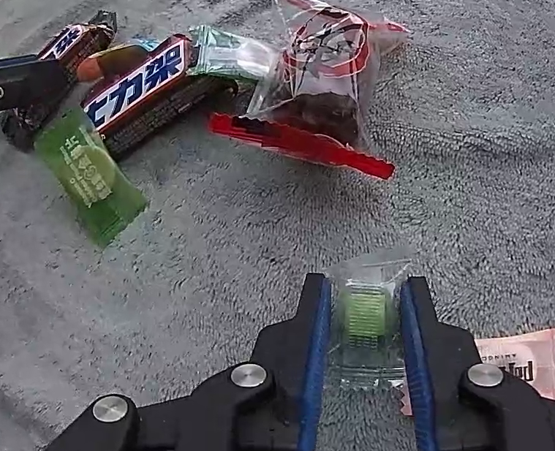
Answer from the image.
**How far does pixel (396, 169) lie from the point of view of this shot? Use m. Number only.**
0.141

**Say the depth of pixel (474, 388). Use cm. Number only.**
7.0

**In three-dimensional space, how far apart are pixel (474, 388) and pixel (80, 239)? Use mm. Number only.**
146

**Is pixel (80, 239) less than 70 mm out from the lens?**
no

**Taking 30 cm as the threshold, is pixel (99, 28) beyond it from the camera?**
no

